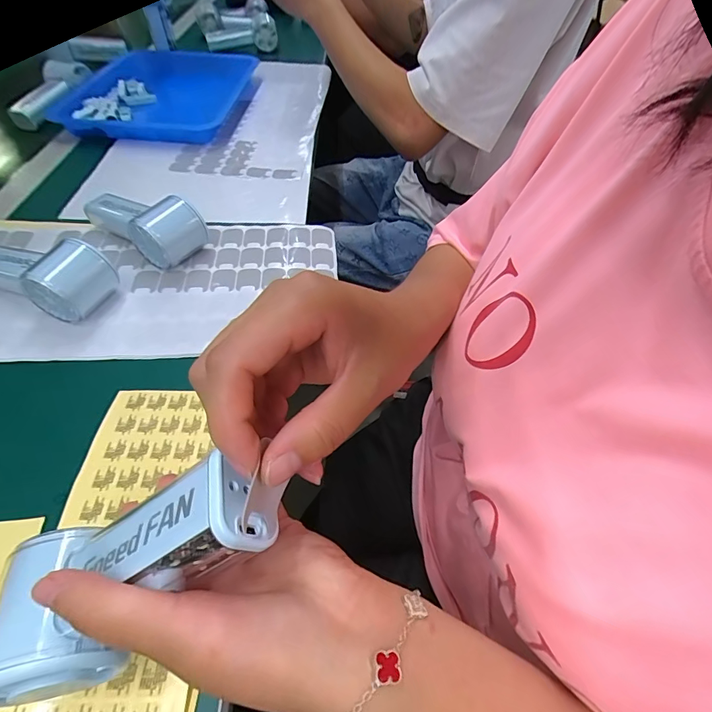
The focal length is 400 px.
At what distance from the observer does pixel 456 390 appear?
238 millimetres

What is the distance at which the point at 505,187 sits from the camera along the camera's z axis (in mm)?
259

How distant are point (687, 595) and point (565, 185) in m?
0.187

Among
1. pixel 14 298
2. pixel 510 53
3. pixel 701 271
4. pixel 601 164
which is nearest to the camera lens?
pixel 701 271

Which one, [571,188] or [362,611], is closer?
[362,611]

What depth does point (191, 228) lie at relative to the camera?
42.1 centimetres

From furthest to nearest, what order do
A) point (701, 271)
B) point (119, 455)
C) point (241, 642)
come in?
point (119, 455) → point (701, 271) → point (241, 642)

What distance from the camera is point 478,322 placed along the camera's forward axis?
232 millimetres

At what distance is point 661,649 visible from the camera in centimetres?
13.9

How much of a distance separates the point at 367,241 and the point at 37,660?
687mm

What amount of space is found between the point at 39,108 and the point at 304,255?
53.1cm

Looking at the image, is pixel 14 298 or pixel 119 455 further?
pixel 14 298

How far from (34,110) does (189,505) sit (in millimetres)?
765

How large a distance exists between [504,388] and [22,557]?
0.247m

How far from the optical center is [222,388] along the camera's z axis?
0.443 ft

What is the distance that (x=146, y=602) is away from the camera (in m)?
0.140

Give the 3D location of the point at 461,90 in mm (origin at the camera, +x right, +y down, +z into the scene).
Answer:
(121, -306, 457)

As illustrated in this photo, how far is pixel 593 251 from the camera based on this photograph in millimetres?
190

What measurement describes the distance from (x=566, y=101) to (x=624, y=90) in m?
0.034

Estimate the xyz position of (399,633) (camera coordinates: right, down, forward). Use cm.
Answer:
(1.6, 10.4, 14.9)

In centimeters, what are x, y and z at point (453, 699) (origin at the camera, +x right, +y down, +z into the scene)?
(3.5, 12.4, 14.4)

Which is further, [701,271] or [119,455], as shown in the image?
[119,455]

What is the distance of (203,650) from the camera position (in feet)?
0.436
